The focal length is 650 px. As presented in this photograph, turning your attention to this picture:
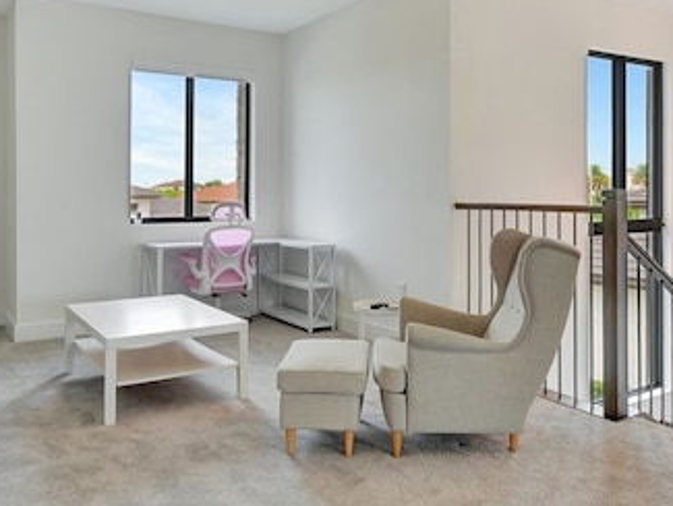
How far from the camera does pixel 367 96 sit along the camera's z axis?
5096mm

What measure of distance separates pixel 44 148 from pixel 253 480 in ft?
12.0

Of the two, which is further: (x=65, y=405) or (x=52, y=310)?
(x=52, y=310)

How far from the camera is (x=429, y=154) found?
4501 mm

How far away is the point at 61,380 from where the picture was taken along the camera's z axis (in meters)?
4.16

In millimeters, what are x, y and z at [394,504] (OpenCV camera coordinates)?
(220, 919, 2477)

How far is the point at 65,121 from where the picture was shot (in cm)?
532

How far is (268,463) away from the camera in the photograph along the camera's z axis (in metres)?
2.87

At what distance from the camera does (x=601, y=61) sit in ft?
17.2

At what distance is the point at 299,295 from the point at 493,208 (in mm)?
2520

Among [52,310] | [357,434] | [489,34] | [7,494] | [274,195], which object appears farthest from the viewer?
[274,195]

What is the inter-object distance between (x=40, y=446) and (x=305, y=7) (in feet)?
12.5

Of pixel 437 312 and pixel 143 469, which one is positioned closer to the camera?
pixel 143 469

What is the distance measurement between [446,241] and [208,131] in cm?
280

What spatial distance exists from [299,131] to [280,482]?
3963 millimetres

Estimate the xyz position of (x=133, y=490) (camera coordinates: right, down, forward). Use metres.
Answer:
(-0.78, 0.91, 2.66)

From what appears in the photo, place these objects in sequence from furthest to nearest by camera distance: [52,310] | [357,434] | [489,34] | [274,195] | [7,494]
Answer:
1. [274,195]
2. [52,310]
3. [489,34]
4. [357,434]
5. [7,494]

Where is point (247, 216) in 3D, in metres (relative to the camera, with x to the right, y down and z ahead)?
(-0.84, -0.36, 6.30)

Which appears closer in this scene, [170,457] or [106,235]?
[170,457]

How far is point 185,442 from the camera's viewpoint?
3.13 metres

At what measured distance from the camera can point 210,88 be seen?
20.0 ft

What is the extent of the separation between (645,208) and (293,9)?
3.53 metres

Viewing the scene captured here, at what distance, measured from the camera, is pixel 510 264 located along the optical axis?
3.25 meters
